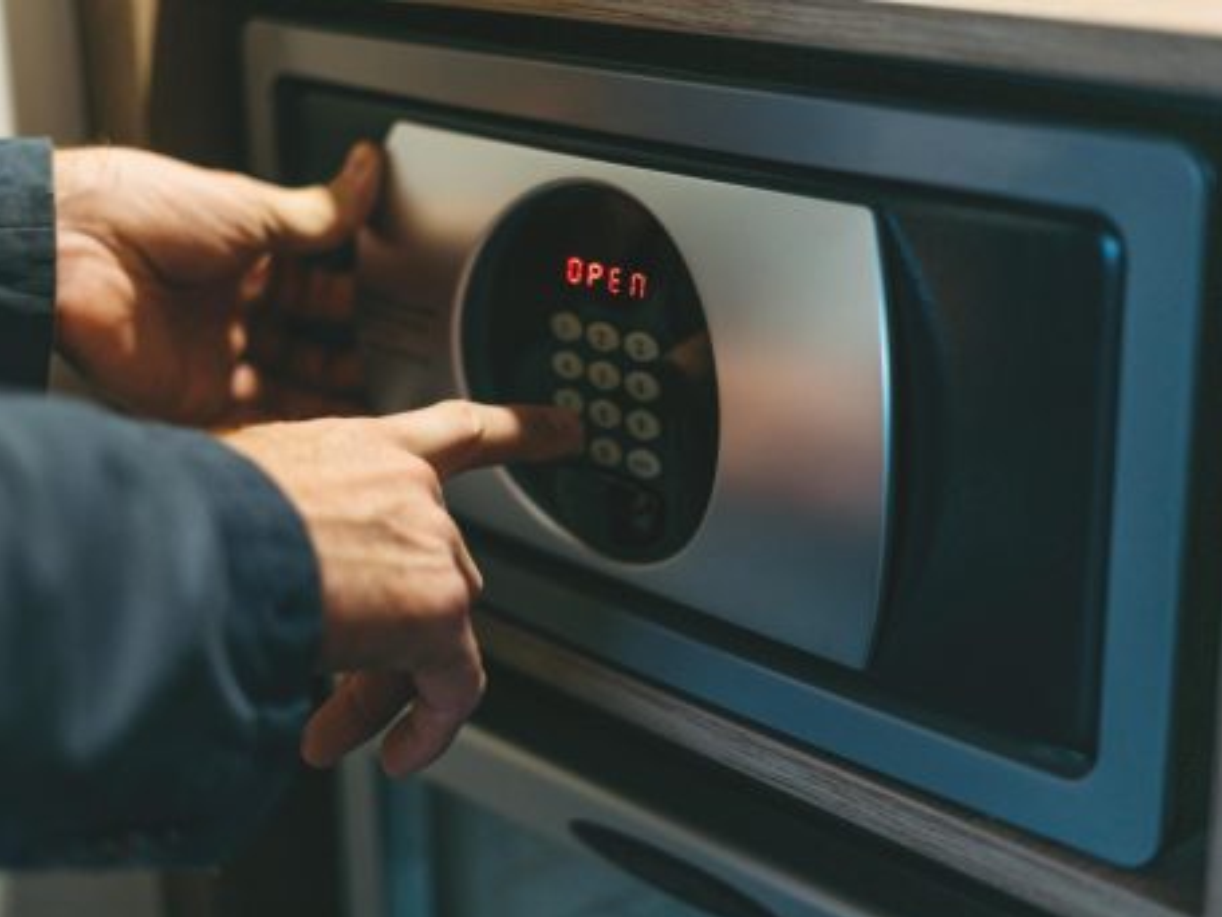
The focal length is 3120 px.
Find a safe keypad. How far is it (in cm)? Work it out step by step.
Pixel: (609, 392)
Edge pixels: (566, 309), (647, 481)
Size in the image = sqrt((647 - 566)**2 + (481 - 309)**2) = 190 px
Actual size ~ 7.0 cm
Distance from the camera = focal length * actual size / size in the image = 3120 * 7.0 / 190 = 114.9 cm
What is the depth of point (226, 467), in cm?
95.7
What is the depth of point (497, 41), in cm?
118.2
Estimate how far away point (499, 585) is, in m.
1.226
